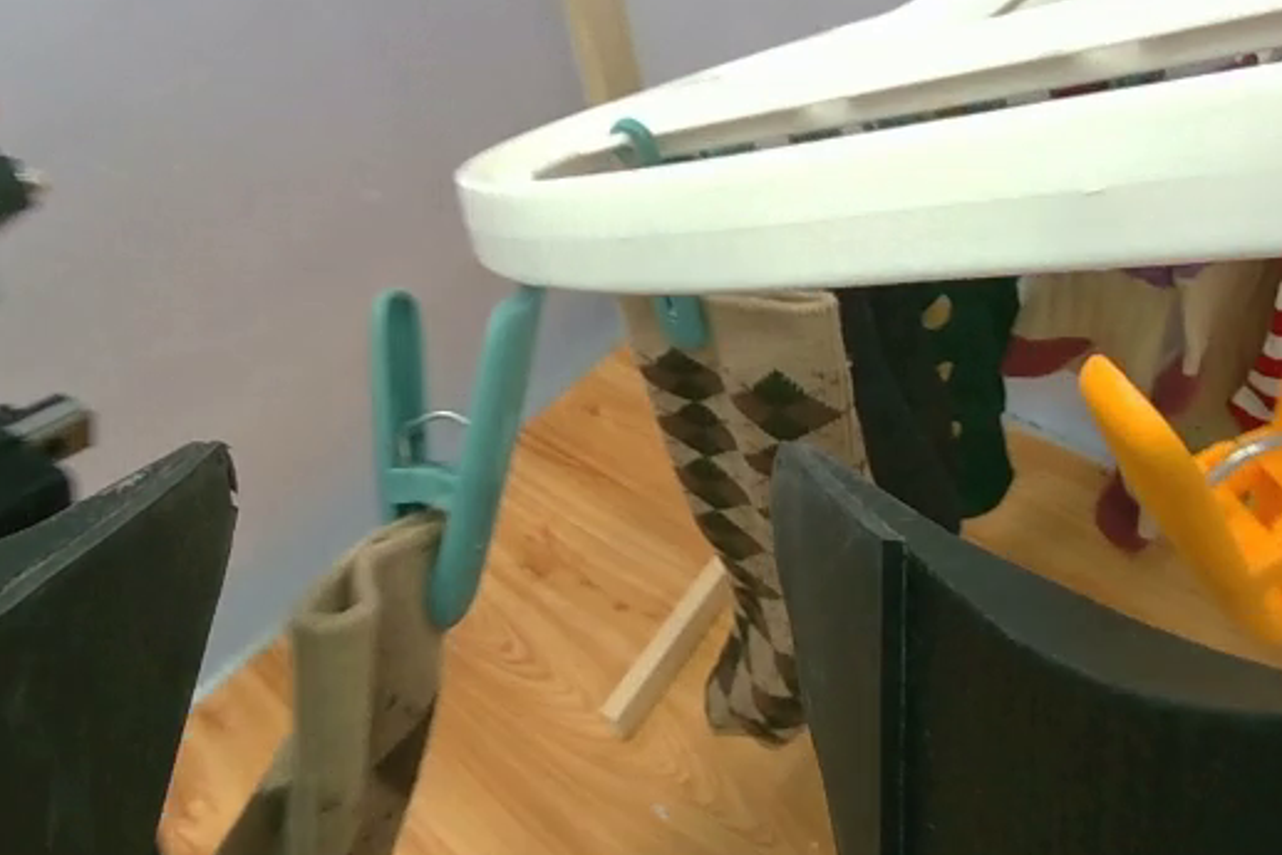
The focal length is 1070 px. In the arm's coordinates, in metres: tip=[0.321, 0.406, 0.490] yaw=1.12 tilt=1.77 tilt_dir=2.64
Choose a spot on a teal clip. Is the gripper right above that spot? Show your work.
Teal clip: at (459, 486)
Where the gripper would land: below the image
Offset right in the image ≈ -0.014 m
Offset up in the image ≈ 0.021 m
Image right, in the arm's axes = (cos(yaw), sin(yaw)) = (cos(1.12), sin(1.12)) = (0.436, 0.900)
Image up, in the arm's axes = (-sin(yaw), cos(yaw)) = (-0.900, 0.436)
Move = offset right * image right + offset up * image up = -0.014 * (0.436, 0.900) + 0.021 * (-0.900, 0.436) = (-0.025, -0.003) m
Target = tip + move = (0.321, 0.406) + (-0.025, -0.003) = (0.296, 0.403) m
Length of the move = sqrt((-0.025)^2 + (-0.003)^2) = 0.025 m
Lined up (within 0.02 m)? 0.025 >= 0.02, so no
